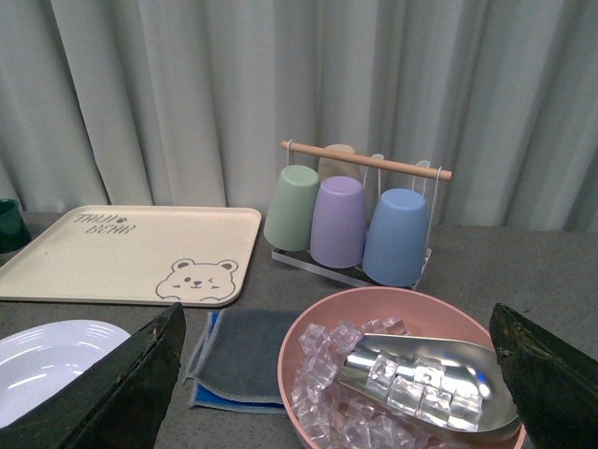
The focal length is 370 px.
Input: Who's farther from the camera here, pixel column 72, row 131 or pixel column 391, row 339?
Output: Pixel column 72, row 131
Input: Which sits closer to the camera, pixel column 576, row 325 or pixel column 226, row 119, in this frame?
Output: Pixel column 576, row 325
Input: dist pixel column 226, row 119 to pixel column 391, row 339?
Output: About 47.5 cm
